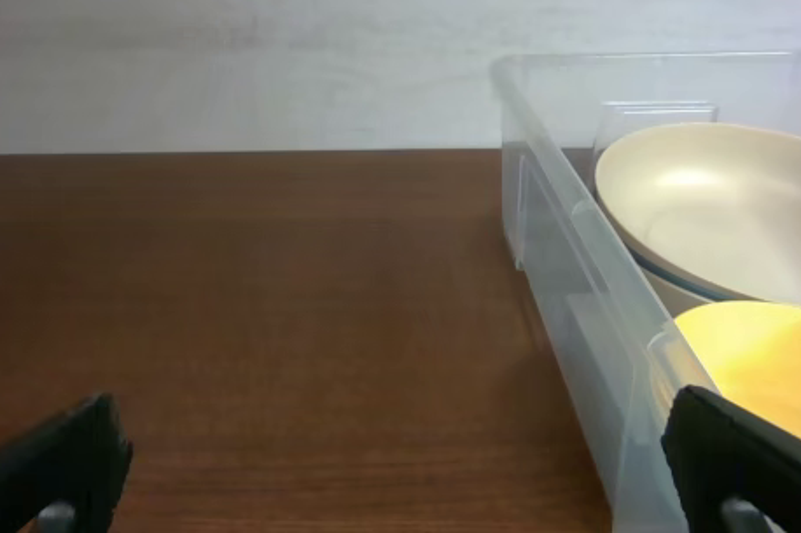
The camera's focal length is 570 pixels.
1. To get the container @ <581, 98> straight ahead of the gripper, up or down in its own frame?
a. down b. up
a.
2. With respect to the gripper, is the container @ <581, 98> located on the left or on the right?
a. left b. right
b.
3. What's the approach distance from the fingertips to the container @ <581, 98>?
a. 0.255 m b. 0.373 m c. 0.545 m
b.
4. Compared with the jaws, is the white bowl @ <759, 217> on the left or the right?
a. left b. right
b.
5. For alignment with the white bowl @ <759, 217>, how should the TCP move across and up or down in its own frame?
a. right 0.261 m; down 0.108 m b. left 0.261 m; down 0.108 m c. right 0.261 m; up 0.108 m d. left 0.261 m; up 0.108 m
a.
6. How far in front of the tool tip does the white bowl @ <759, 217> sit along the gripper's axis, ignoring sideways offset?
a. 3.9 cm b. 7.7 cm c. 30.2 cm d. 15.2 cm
c.
